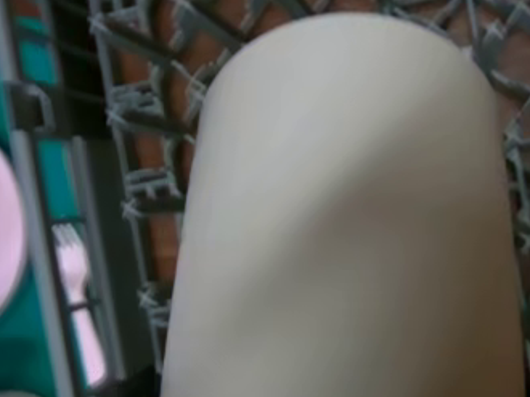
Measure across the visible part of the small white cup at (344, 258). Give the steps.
Actual size ~ 5.7 cm
Opposite edges: (179, 258), (514, 258)
Size in the image = 514 - 179 = 335 px
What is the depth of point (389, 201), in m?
0.078
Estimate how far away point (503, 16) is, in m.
0.329
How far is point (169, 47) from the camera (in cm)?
36.4
